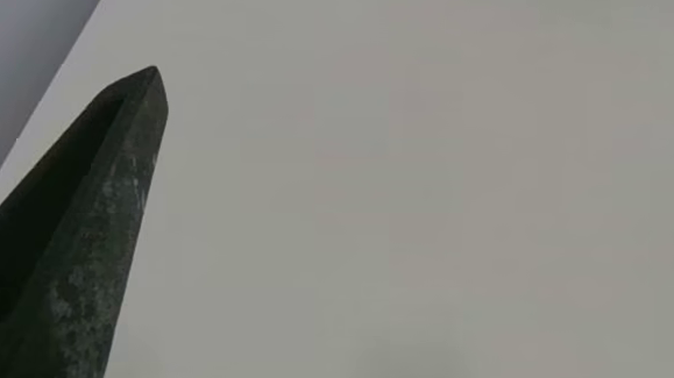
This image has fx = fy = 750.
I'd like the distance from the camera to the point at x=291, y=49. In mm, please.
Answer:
Around 403 mm.
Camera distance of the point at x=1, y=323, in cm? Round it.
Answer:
Around 8 cm.
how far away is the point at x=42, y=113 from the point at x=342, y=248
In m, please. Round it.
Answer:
Around 0.20 m.
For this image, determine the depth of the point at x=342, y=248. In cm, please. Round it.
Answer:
Around 30 cm.
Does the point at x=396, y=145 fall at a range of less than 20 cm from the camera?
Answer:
Nope.
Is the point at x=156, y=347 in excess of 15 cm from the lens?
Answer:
Yep.
